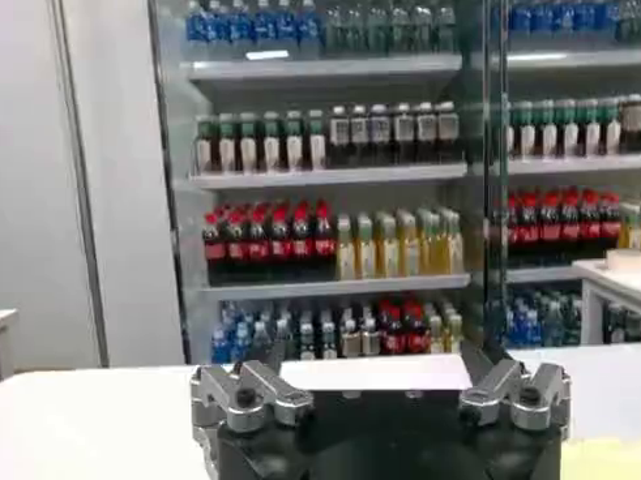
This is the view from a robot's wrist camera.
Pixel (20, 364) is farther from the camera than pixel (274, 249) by 74 cm.
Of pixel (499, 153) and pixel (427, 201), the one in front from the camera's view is pixel (499, 153).
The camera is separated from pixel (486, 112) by 121 cm.
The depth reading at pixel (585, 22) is 136 cm.
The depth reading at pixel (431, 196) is 168 cm.
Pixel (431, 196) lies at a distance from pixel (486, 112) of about 51 cm.
